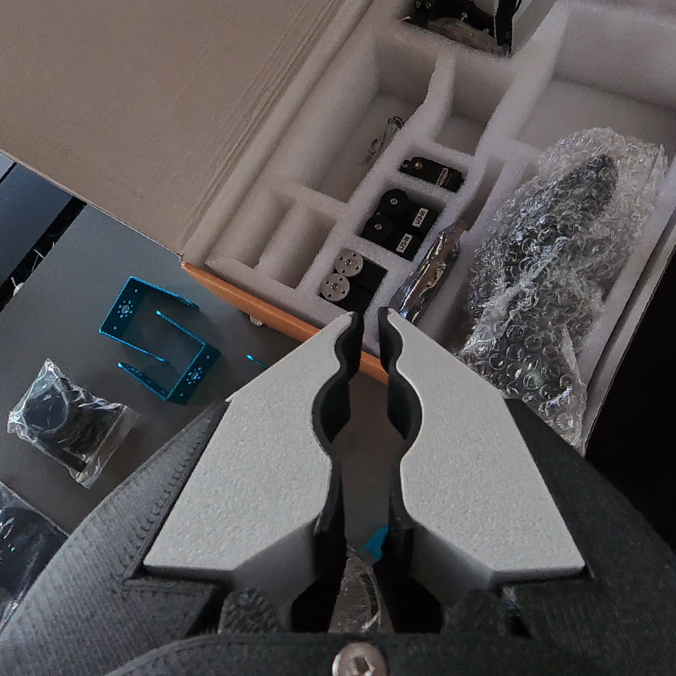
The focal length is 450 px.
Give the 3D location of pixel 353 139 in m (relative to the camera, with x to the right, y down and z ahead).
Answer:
(0.017, -0.178, 0.414)

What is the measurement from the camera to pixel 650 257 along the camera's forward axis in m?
0.275

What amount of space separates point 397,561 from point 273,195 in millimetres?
280

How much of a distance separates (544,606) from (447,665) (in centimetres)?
1.7

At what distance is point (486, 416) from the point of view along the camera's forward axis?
0.290 feet

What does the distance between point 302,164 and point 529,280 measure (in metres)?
0.210

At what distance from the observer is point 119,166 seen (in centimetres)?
33.9

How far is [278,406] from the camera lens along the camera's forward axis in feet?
0.312

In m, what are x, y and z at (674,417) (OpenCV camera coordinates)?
(0.225, 0.053, 0.283)

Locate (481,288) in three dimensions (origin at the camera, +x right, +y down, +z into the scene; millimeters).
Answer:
(91, -31, 277)

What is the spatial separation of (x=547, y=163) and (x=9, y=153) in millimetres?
357

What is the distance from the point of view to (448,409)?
91 millimetres

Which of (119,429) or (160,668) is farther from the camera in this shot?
(119,429)

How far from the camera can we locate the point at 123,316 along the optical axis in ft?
1.385

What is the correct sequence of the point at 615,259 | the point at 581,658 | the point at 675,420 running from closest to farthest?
1. the point at 581,658
2. the point at 615,259
3. the point at 675,420

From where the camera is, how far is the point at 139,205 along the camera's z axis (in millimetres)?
337

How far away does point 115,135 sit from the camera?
0.341 meters

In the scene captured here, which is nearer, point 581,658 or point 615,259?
point 581,658

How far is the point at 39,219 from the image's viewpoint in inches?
19.46

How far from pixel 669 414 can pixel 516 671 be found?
312 millimetres

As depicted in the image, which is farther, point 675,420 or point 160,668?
point 675,420

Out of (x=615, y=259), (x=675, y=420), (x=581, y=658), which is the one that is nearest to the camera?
(x=581, y=658)

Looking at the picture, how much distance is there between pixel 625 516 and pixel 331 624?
0.981 feet
